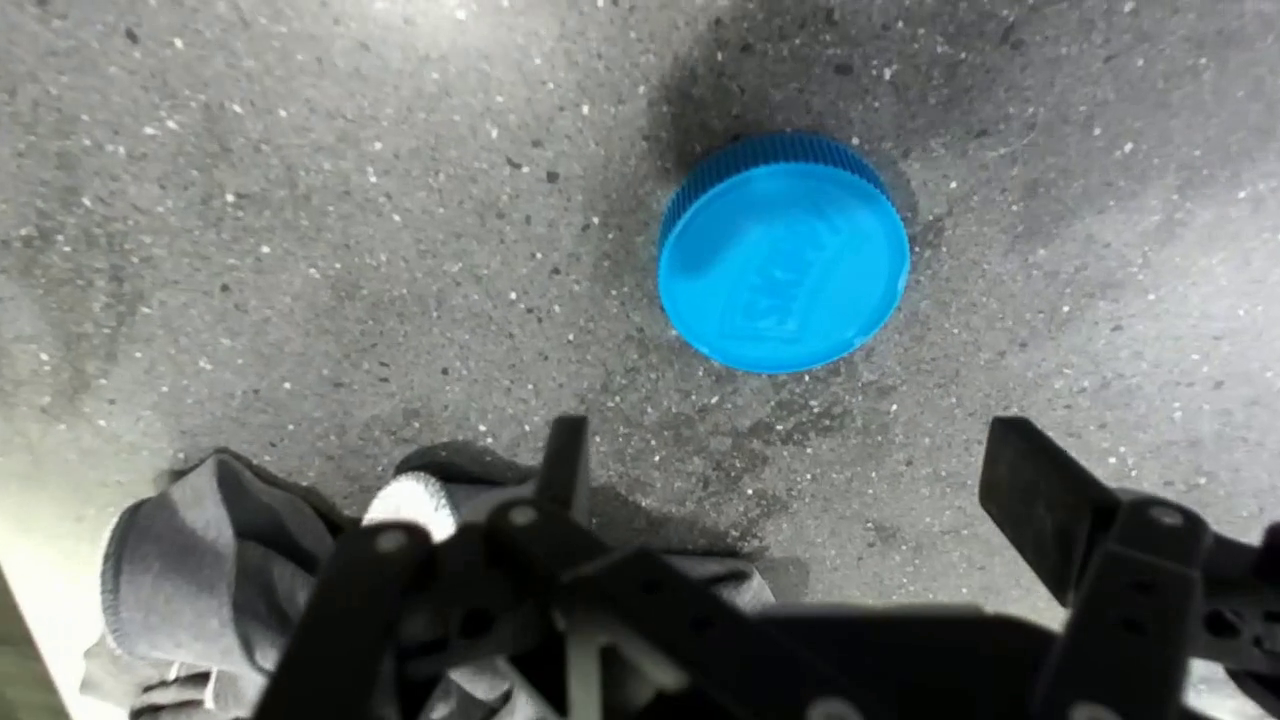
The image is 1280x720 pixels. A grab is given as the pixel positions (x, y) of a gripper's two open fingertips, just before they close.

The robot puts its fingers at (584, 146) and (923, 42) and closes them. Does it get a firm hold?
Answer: No

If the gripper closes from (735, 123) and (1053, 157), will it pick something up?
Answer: No

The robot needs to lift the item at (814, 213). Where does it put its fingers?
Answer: [[634, 286], [933, 217]]

